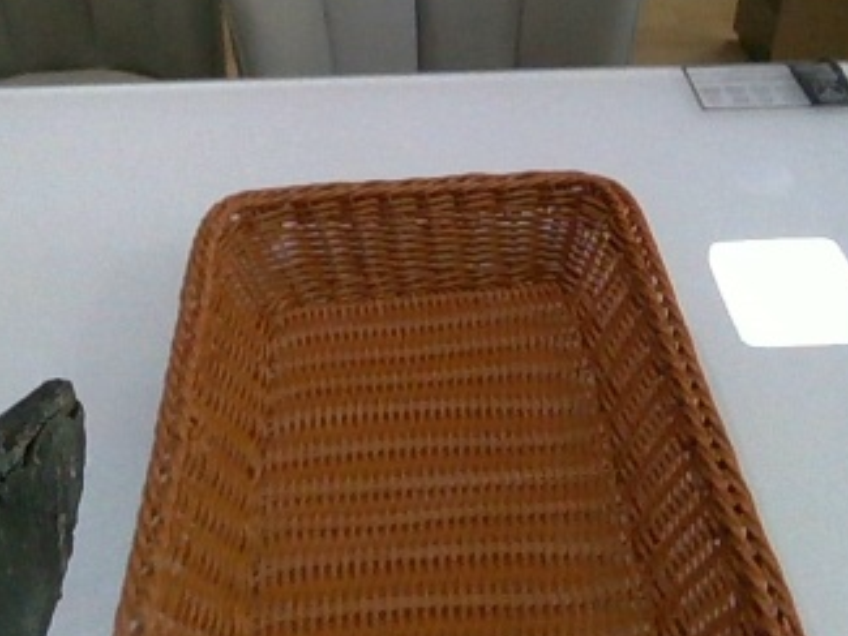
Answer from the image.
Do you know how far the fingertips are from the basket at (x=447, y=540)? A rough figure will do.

Close to 40 centimetres.

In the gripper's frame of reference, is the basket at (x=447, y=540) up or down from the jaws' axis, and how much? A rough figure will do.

It's 31 centimetres down.

